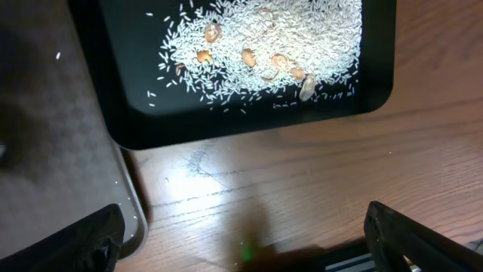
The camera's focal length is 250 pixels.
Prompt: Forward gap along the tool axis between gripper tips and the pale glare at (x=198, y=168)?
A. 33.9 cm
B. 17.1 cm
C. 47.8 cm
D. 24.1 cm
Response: B.

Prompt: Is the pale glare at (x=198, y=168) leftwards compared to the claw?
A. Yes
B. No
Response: A.

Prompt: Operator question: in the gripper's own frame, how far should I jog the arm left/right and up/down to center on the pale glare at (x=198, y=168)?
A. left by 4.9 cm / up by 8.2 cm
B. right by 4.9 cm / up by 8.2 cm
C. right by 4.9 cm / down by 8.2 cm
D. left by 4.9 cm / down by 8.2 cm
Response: D.

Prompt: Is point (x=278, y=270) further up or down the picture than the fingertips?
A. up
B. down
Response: B.

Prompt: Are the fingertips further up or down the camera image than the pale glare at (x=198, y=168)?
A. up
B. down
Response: B.

